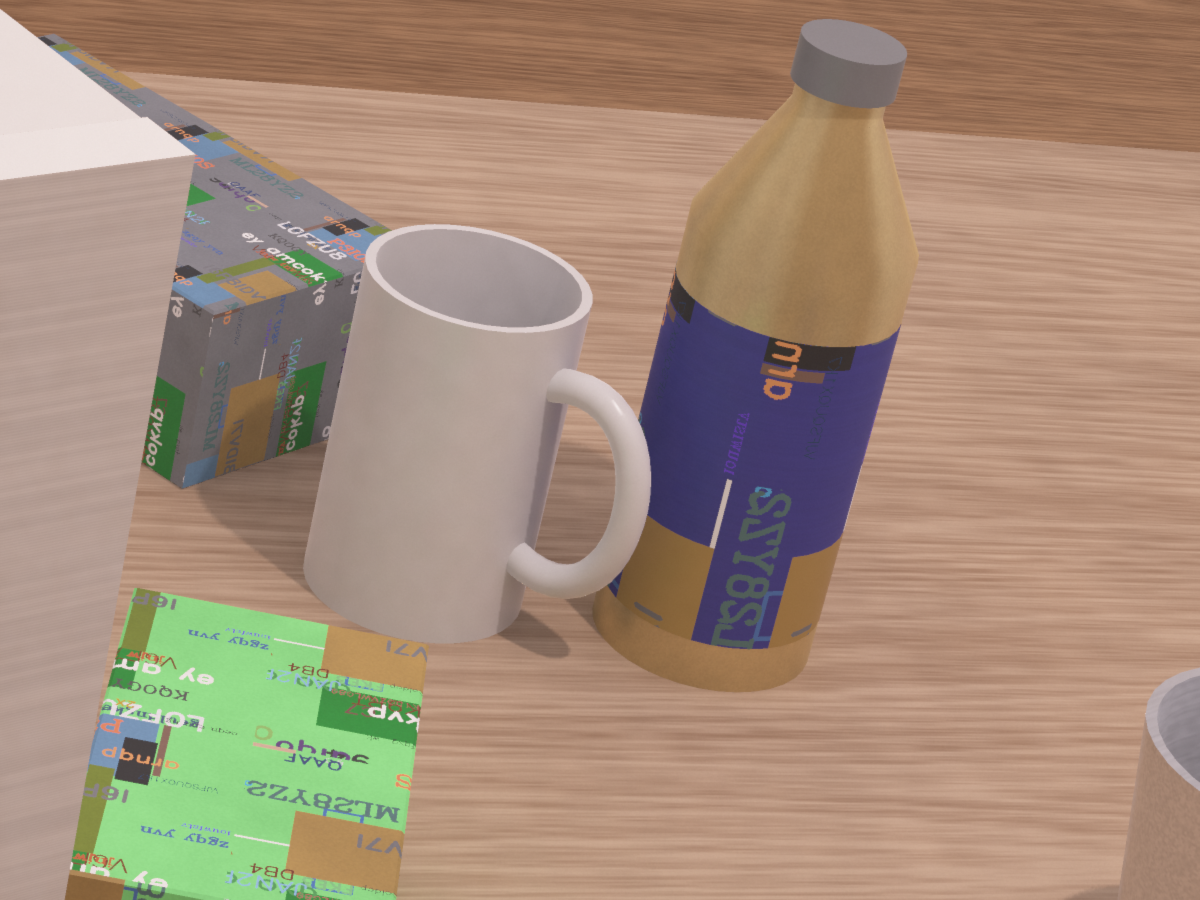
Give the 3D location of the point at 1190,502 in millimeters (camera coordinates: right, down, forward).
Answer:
(199, 18, 1270)

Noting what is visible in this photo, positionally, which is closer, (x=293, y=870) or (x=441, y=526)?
(x=293, y=870)

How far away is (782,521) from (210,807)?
0.258 m

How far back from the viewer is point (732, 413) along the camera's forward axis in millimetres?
1056

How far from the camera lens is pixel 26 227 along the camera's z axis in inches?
22.67

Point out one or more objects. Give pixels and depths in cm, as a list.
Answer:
- bottle [769, 378]: 104.9 cm

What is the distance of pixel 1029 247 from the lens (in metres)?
1.431

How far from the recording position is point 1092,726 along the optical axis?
112.5cm

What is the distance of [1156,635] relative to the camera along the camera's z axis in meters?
1.183

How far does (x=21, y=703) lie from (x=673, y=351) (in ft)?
1.510

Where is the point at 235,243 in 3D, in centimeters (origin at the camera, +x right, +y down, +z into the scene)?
(-11.1, -6.3, 114.9)

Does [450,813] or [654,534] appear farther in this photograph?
[654,534]

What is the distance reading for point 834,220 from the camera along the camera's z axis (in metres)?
1.035

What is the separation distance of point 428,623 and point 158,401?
11.5 cm

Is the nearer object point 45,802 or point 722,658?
point 45,802

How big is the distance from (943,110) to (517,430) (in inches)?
110.28

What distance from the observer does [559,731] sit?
1.060 metres

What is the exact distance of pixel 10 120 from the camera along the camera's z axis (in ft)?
1.931
